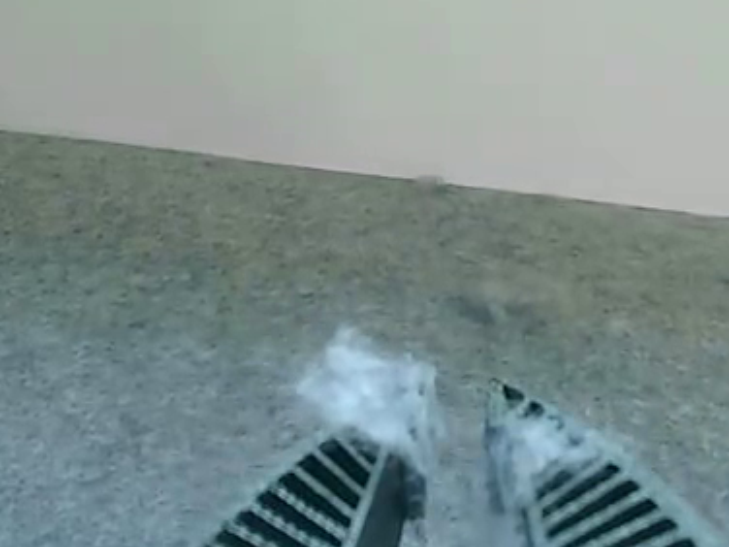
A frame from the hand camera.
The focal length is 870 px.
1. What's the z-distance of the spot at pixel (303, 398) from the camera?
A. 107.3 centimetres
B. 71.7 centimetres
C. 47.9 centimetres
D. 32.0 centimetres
D. 32.0 centimetres
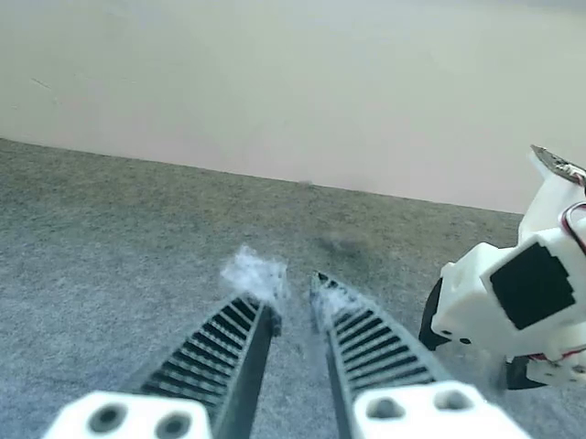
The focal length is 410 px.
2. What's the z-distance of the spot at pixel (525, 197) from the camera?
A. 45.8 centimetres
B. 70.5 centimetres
A. 45.8 centimetres
